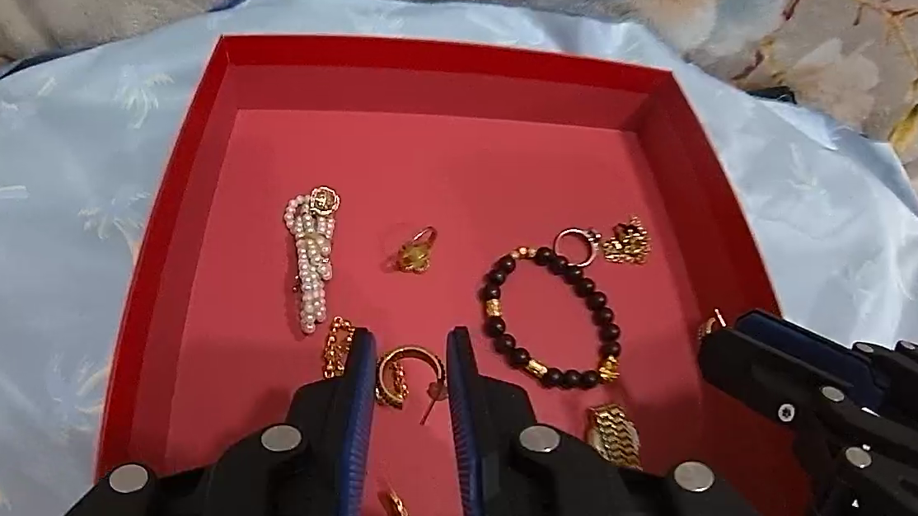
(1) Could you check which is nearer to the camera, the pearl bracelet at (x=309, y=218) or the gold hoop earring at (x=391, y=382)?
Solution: The gold hoop earring.
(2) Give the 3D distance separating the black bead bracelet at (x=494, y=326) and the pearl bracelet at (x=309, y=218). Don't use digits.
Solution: Four inches.
